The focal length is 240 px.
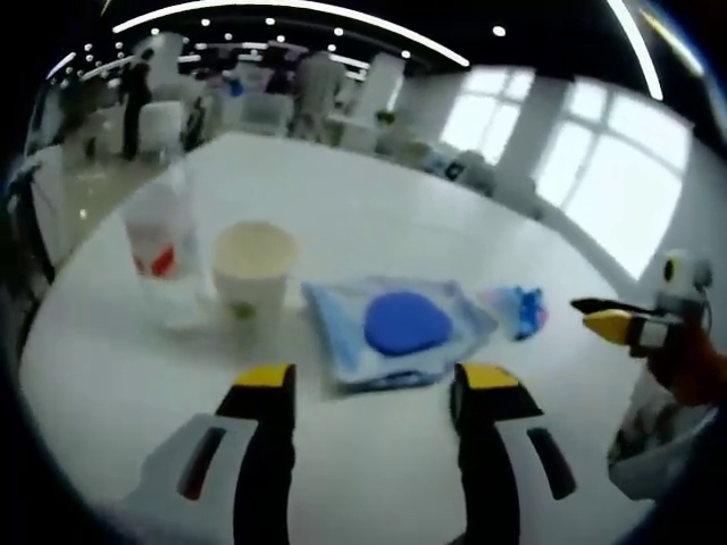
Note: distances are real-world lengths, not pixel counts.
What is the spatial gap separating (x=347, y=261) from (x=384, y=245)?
0.289 ft

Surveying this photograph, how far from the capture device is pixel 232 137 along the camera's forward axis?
647mm

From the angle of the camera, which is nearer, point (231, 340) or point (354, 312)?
point (231, 340)

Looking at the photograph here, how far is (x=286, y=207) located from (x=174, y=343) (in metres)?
0.286

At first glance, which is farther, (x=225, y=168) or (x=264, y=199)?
(x=225, y=168)

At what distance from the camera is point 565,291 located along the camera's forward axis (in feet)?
1.825

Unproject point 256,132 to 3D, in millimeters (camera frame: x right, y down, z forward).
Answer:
(-1075, -1239, 1785)

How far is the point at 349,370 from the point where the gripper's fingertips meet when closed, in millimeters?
59

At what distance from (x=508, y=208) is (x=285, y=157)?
1.404m

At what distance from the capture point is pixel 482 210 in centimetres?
90.1

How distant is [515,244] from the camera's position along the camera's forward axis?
68.9 centimetres

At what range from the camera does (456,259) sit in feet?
1.414

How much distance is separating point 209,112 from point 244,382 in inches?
140.85

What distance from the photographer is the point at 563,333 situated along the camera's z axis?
14.24 inches

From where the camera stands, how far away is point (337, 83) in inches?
73.74

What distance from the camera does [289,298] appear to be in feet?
0.755

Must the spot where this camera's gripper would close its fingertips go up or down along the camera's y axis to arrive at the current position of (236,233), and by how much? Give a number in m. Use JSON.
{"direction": "up", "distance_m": 0.076}

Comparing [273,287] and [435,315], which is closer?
[273,287]

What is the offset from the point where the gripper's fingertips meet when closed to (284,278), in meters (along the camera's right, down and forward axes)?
(-0.056, -0.043, 0.029)

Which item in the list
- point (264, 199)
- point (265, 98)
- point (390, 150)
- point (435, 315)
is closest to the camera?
point (435, 315)

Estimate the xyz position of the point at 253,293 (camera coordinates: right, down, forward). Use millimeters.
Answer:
(-77, 17, 142)

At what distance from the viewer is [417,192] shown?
2.373 ft

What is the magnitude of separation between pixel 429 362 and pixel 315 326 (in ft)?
0.373

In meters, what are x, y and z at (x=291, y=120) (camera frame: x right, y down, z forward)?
(-0.810, -1.449, 1.986)

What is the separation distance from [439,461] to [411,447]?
0.027 meters

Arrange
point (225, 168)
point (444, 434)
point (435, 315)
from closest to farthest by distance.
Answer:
1. point (444, 434)
2. point (435, 315)
3. point (225, 168)

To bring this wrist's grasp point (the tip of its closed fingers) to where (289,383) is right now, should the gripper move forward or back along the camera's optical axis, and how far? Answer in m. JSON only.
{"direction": "back", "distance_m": 0.028}
